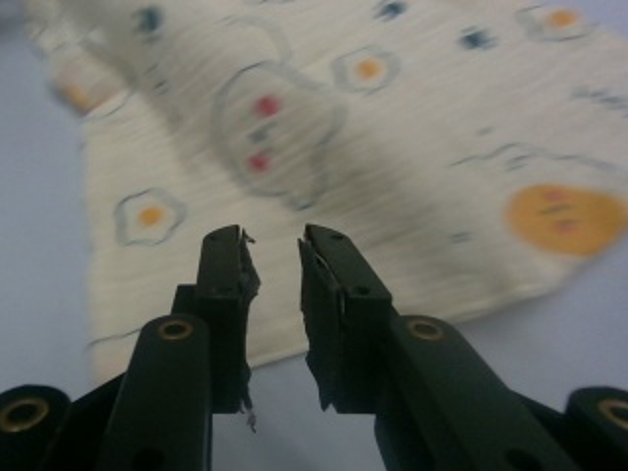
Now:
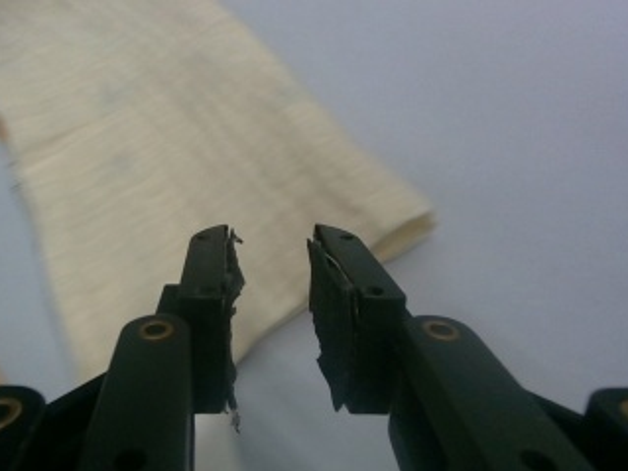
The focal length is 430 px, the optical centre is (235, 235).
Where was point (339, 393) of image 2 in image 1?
on the gripper
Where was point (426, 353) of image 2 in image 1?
on the gripper
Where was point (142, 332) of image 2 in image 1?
on the gripper
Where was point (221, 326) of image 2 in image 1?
on the gripper
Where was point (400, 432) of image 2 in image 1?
on the gripper
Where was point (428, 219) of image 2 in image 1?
hidden
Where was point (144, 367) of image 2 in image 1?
on the gripper
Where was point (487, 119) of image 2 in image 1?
[482, 239]
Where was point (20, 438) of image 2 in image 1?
on the gripper
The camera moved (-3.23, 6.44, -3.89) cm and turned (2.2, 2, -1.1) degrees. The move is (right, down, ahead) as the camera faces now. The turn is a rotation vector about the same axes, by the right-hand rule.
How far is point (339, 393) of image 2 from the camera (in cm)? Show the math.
Same point in image 1: it moves with the camera, so can't triangulate
Depth: about 7.9 cm
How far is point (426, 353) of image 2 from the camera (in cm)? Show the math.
Same point in image 1: it moves with the camera, so can't triangulate
Depth: about 6.3 cm
